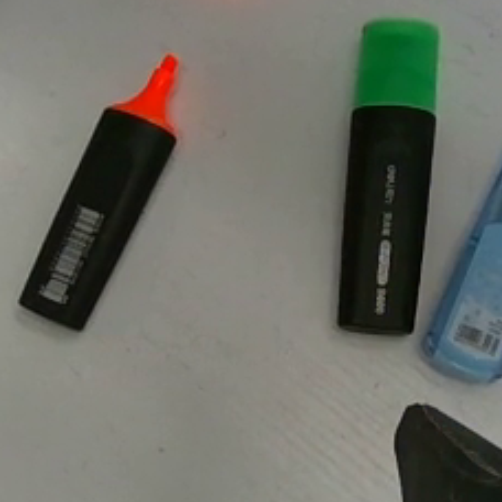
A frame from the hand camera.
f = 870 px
Question: How wide should I open the fingers to get around the green cap? Answer in centimetres.
Answer: I'd estimate 2.5 centimetres.

Question: How wide should I open the fingers to get around the green-capped highlighter? Answer in centimetres.
Answer: I'd estimate 2.6 centimetres.

Question: How long would the green-capped highlighter be if I held it up to a ruler? Answer in centimetres.
Answer: 10.5 centimetres.

